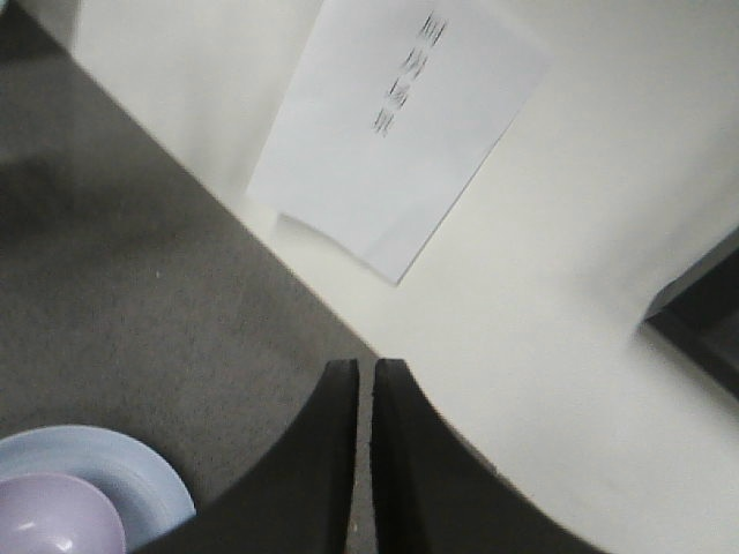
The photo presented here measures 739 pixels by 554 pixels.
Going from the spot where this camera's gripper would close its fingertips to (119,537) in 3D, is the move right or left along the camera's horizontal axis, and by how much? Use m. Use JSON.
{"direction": "left", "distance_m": 0.189}

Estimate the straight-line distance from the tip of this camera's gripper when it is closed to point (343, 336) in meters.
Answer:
0.619

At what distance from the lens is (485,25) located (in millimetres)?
489

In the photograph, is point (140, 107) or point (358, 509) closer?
point (358, 509)

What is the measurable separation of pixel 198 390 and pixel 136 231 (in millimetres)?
236

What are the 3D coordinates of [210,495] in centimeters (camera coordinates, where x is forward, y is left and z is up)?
(53.9, 15.0, -22.1)

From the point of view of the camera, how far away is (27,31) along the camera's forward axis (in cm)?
89.0

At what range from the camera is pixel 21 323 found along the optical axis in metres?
0.581

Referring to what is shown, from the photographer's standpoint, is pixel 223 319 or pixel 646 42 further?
pixel 223 319

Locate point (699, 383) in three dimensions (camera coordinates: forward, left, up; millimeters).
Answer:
(510, -285, -110)

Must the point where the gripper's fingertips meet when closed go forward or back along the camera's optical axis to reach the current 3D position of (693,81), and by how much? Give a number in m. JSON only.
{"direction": "forward", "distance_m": 0.308}

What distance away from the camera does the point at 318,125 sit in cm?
57.7

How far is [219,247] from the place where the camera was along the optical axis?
0.757 metres

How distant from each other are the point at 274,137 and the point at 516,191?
0.251 meters

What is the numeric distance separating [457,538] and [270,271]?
0.715 m

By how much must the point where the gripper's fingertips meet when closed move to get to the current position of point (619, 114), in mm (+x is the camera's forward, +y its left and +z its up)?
(342, -196, 144)

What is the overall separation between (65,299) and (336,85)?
0.367m

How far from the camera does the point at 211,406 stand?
0.600 metres

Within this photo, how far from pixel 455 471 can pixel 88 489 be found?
455 millimetres

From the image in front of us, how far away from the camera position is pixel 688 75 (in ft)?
1.404

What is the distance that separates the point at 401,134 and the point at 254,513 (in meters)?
0.515

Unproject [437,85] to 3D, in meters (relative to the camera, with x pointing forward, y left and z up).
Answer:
(0.523, -0.059, 0.156)

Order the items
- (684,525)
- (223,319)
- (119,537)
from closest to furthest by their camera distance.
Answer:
(119,537) < (684,525) < (223,319)

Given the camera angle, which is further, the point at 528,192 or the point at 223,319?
the point at 223,319

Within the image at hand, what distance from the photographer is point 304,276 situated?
0.733 m

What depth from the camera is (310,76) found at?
0.551 m

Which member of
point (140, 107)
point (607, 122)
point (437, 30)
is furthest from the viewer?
point (140, 107)
